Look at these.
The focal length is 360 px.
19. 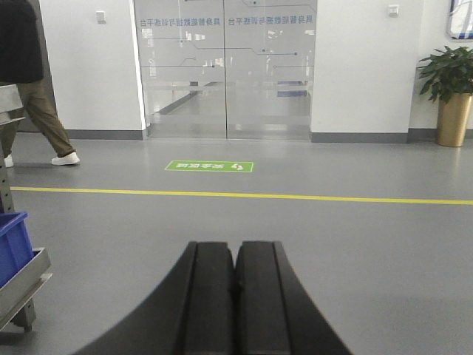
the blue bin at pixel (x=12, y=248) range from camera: 4 feet
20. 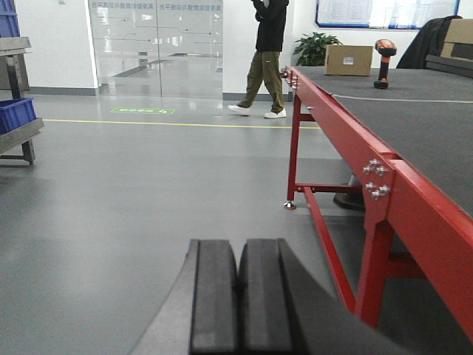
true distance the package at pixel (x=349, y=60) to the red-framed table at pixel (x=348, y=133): 4 feet
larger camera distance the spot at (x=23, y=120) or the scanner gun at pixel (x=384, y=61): the spot at (x=23, y=120)
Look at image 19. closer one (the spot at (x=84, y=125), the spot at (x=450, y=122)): the spot at (x=450, y=122)
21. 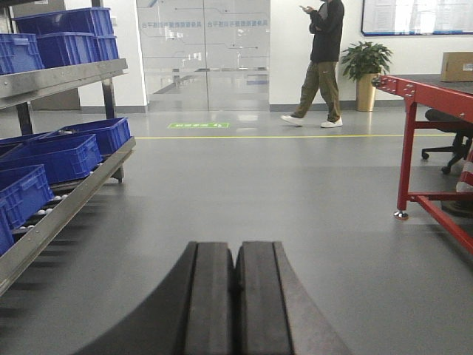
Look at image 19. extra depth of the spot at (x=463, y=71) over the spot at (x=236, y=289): 10 feet
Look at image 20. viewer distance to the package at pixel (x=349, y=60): 6 feet
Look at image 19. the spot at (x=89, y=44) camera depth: 13 feet
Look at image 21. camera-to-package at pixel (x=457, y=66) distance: 6 feet
